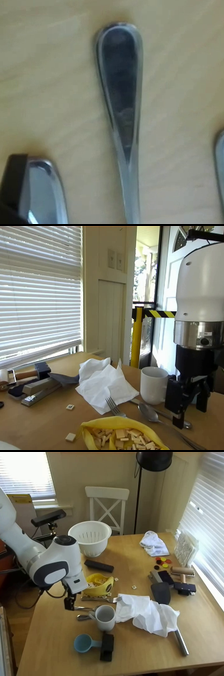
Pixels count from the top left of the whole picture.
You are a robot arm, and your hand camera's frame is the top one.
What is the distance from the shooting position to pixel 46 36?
204mm

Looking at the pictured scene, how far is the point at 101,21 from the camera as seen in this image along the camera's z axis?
0.675ft

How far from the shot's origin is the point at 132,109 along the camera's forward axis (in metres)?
0.217

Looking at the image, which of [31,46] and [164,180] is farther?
[164,180]

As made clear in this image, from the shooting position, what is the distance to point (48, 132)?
0.217 meters

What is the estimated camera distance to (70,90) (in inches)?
8.36

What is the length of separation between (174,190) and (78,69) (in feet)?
0.276

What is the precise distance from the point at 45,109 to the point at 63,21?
0.045 metres

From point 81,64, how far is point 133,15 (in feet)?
0.112

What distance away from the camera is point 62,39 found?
0.206 metres

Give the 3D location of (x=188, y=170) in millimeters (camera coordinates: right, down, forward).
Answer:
(40, 31, 232)

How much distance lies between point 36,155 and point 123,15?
0.273ft

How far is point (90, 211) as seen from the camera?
231mm

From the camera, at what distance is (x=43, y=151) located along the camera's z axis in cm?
21.9

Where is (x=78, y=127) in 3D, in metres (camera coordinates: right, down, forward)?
(-0.017, 0.008, 0.218)

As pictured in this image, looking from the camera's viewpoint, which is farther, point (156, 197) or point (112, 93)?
point (156, 197)

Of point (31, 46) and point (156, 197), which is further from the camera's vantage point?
point (156, 197)
